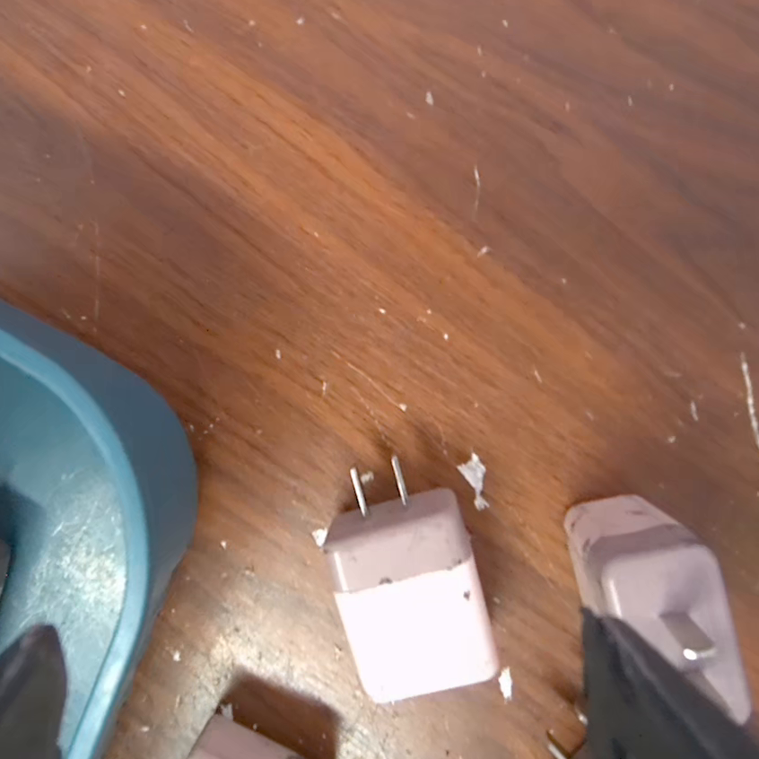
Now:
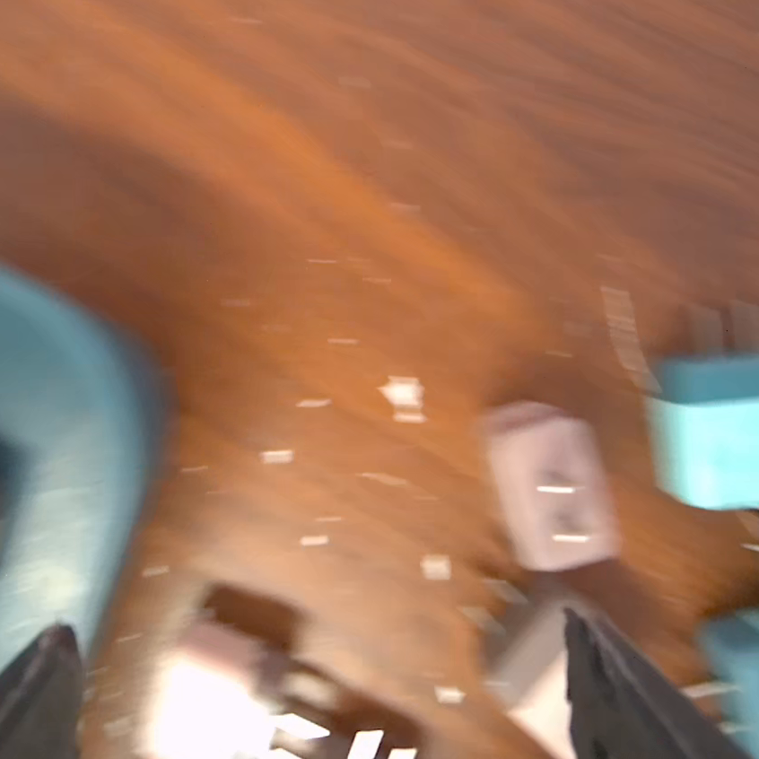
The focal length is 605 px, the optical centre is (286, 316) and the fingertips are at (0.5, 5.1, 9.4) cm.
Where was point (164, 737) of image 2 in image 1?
out of view
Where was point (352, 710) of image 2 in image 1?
out of view
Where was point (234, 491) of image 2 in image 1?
[269, 573]
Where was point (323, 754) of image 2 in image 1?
out of view
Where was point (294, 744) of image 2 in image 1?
out of view
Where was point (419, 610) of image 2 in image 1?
[483, 732]
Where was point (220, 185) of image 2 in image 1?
[264, 215]
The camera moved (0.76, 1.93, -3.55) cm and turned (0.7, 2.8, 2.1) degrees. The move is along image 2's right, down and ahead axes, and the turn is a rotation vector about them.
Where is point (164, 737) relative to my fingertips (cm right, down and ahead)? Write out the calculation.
Same point in image 1: out of view, so can't triangulate
Depth ~ 21.0 cm
Right of the camera ~ -4.3 cm
Down from the camera ~ 13.7 cm
Offset = (right, down, depth) - fingertips = (-4.3, 13.7, 21.0) - (0.5, 5.1, 9.4) = (-4.8, 8.6, 11.6) cm
Would the fingertips close on that exact spot? no
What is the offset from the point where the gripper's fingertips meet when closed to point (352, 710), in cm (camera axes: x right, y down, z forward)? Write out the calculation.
Same point in image 1: out of view, so can't triangulate
Depth ~ 23.0 cm
Right of the camera ~ 2.5 cm
Down from the camera ~ 14.0 cm
Offset = (right, down, depth) - fingertips = (2.5, 14.0, 23.0) - (0.5, 5.1, 9.4) = (2.0, 8.9, 13.6) cm
Would the fingertips close on that exact spot? no
